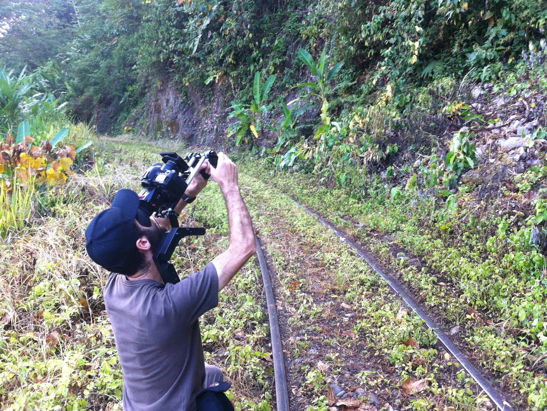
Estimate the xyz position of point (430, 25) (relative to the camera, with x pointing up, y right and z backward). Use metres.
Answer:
(4.15, 3.63, -8.24)

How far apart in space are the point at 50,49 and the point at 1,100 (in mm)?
22132

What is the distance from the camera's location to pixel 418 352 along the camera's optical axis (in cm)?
325

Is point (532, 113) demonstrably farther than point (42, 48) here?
No

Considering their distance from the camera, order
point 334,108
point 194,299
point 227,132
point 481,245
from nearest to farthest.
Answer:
point 194,299
point 481,245
point 334,108
point 227,132

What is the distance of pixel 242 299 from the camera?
4254 millimetres

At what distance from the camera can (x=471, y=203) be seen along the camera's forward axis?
5.19 meters

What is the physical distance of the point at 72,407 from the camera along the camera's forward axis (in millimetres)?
2802

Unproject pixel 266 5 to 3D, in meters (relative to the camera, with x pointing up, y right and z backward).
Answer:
(8.12, -0.30, -14.50)

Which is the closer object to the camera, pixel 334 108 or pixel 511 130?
pixel 511 130

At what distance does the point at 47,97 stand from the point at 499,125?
1445 cm

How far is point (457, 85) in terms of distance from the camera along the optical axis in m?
7.21

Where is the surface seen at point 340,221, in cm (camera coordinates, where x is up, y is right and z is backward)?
(-31, 125, -663)

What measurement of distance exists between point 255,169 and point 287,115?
2.19 metres

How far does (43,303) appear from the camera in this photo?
389 cm

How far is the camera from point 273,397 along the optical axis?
3.03 metres

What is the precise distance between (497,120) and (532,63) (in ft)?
5.00

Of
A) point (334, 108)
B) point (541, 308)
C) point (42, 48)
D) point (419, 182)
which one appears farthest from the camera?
point (42, 48)

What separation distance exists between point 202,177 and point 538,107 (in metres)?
5.69

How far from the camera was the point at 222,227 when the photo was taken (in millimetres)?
6316

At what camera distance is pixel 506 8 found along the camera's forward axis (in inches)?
268

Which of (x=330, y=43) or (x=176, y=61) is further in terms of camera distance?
(x=176, y=61)

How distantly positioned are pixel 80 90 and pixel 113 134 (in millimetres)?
3757
